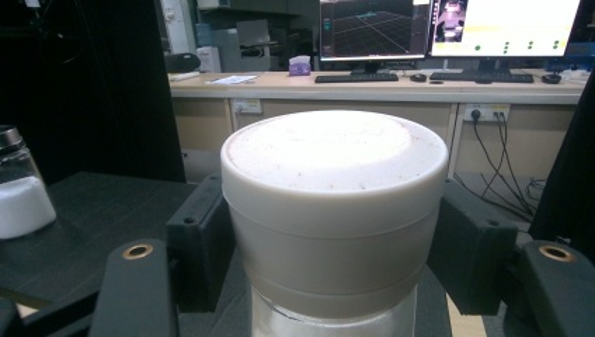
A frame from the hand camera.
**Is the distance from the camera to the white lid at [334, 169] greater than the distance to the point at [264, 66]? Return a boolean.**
false

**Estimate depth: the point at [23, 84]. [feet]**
4.2 feet

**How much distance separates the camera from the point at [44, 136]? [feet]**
4.5 feet

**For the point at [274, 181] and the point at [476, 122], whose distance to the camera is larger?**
the point at [476, 122]

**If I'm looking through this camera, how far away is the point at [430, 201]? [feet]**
0.2 feet

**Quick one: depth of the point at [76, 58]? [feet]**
4.4 feet

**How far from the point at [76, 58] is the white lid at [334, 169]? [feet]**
5.5 feet

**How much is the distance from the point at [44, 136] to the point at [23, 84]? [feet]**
0.8 feet

